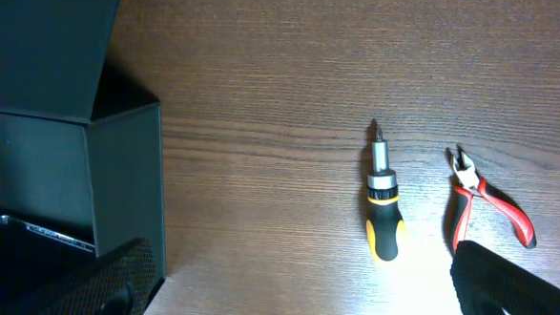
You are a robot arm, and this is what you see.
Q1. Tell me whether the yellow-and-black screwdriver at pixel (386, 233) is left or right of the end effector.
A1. My answer: right.

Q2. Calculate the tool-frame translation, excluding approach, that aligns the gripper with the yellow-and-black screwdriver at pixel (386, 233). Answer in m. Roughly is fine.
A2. It's 0.07 metres right and 0.09 metres down in the gripper's frame.

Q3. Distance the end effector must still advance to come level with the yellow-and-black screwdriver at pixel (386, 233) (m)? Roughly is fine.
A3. Around 0.12 metres to go.

